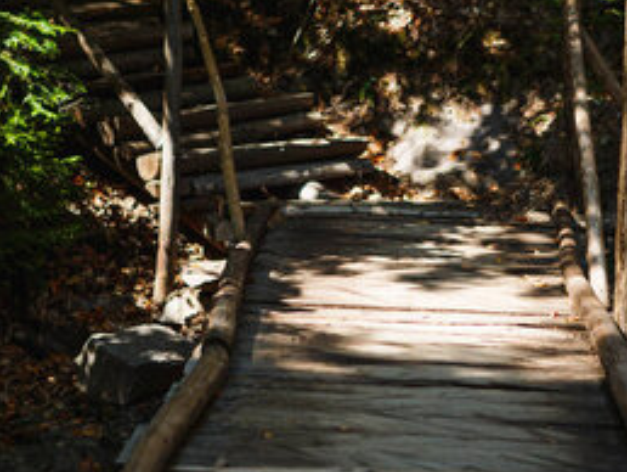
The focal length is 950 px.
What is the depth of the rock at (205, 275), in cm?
752.0
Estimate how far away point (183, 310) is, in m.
6.977
